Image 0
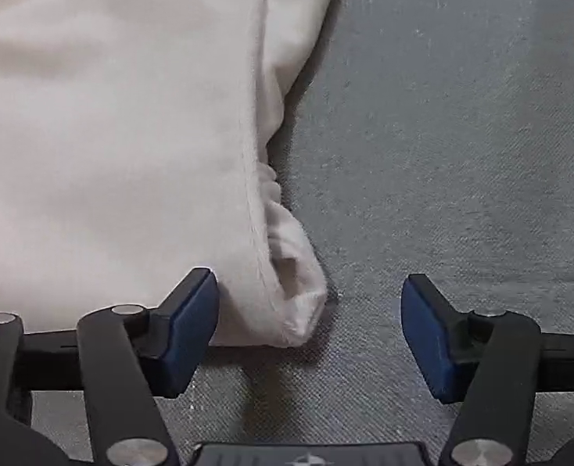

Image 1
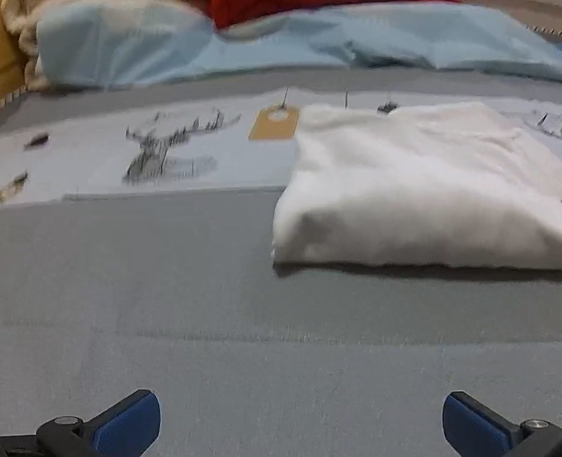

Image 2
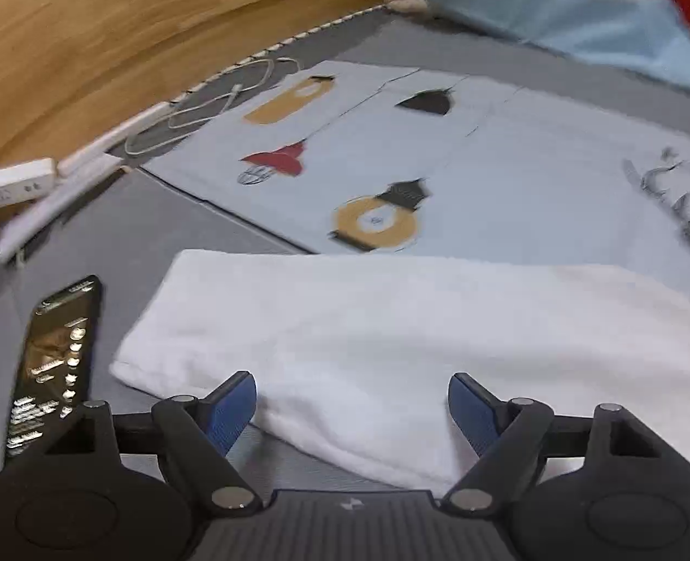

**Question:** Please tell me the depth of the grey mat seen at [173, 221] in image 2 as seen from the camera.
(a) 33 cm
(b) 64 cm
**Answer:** (a) 33 cm

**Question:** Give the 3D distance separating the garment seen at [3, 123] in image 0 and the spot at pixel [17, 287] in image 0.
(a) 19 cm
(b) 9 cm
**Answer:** (b) 9 cm

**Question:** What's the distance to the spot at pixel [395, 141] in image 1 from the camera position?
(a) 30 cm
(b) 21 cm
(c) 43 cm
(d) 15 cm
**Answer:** (c) 43 cm

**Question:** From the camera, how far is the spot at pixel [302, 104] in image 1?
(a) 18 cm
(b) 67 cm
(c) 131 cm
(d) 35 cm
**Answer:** (b) 67 cm

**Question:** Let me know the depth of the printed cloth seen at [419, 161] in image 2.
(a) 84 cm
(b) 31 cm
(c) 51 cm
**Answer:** (b) 31 cm

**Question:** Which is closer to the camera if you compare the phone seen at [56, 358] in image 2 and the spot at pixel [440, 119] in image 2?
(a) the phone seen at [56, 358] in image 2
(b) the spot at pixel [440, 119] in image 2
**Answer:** (a) the phone seen at [56, 358] in image 2

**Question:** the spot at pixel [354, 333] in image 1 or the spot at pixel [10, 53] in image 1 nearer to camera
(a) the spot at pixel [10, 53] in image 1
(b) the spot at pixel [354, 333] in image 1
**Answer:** (b) the spot at pixel [354, 333] in image 1

